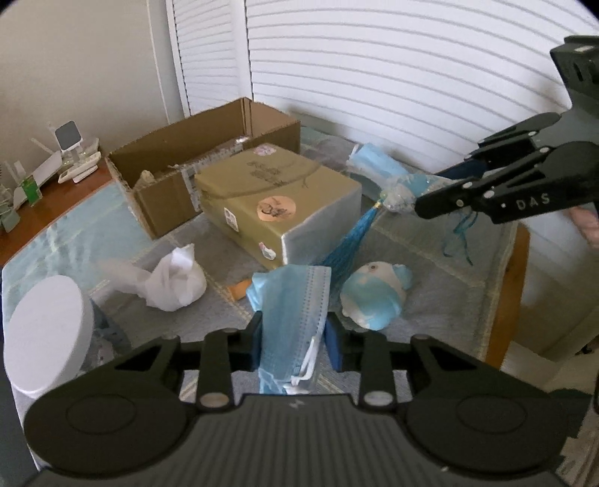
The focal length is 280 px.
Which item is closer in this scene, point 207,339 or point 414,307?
point 207,339

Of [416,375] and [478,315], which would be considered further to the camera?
[478,315]

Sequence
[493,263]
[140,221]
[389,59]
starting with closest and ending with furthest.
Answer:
[493,263] < [140,221] < [389,59]

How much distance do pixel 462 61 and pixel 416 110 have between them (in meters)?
0.106

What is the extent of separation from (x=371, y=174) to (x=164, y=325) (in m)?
0.257

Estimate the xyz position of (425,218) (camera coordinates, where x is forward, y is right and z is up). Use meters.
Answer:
(0.192, 0.095, 0.025)

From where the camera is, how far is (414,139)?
1.179 feet

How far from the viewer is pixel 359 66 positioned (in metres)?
0.345

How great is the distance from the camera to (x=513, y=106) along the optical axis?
0.225 metres

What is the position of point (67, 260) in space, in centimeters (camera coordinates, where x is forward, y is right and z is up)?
(26.7, -29.2, -1.2)

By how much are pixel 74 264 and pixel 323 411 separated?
13.66 inches

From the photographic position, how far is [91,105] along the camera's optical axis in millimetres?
630

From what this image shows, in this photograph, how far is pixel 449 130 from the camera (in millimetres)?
313

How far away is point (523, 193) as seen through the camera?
0.107 m

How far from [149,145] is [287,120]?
0.195m

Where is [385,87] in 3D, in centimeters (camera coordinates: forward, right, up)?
(34.1, 12.8, 23.8)

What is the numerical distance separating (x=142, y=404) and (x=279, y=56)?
54.9 cm

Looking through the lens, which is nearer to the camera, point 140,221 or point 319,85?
point 140,221

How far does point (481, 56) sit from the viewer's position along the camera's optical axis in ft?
0.705

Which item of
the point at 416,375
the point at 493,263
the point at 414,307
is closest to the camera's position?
the point at 416,375

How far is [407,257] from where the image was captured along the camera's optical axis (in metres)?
0.252

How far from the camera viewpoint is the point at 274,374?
128 mm
